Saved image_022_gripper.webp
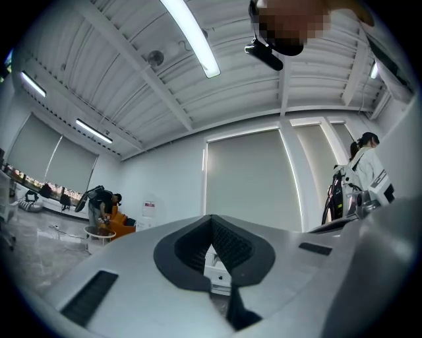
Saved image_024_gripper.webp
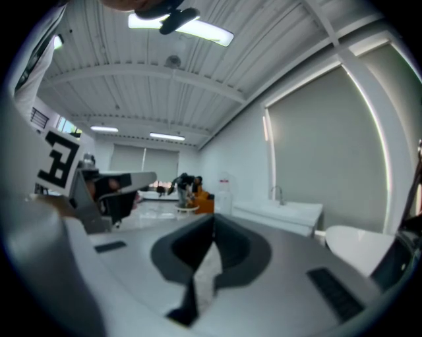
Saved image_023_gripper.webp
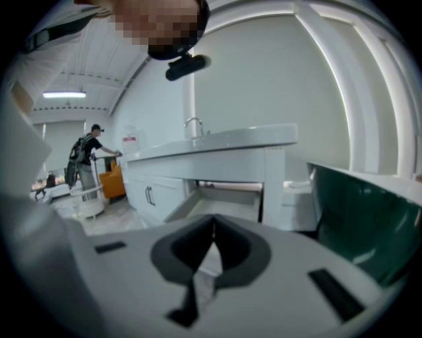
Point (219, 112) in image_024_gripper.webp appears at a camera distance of 247 cm.
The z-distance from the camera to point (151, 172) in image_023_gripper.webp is 49 cm.
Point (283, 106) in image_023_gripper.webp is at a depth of 65 cm.
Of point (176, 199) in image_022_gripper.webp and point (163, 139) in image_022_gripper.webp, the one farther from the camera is point (163, 139) in image_022_gripper.webp.
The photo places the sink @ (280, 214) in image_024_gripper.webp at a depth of 75 cm.
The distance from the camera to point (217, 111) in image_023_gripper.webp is 92 cm.
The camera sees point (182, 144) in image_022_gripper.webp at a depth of 233 cm.
